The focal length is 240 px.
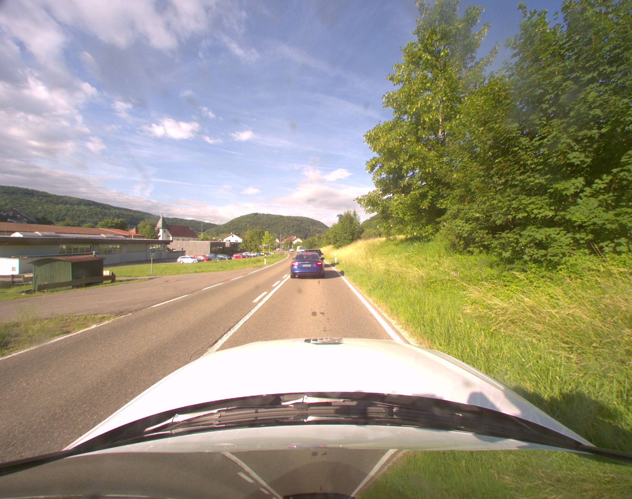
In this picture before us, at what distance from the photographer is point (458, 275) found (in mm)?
7722

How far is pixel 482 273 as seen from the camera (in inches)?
290

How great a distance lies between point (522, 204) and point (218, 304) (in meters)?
8.53

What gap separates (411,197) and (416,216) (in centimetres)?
295

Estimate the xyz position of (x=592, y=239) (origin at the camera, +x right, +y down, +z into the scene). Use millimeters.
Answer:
(7069, -218, 6147)

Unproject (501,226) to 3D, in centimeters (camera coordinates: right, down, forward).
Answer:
(743, -88, 967)

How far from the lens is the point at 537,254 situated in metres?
6.62

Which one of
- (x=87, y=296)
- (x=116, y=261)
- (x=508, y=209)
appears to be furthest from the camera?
(x=116, y=261)

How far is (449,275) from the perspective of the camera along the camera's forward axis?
25.8 ft

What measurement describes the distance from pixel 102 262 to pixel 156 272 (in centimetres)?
1093

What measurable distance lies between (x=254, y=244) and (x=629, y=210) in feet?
188

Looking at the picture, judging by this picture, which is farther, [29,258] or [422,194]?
[29,258]

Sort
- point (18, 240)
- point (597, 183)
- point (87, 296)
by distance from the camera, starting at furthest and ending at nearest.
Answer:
1. point (18, 240)
2. point (87, 296)
3. point (597, 183)

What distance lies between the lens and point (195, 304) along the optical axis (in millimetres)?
6659

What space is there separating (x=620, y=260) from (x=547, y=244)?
1250 mm

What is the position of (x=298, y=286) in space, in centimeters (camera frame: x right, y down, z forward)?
(-93, 158, 982)

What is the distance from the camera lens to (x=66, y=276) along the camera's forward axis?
14.0m

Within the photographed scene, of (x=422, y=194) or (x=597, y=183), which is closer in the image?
(x=597, y=183)

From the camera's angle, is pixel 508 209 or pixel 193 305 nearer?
pixel 193 305

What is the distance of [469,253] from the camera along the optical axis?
9998 mm

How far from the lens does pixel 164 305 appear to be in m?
6.53

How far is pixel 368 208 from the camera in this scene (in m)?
15.3

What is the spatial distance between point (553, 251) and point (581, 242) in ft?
4.41
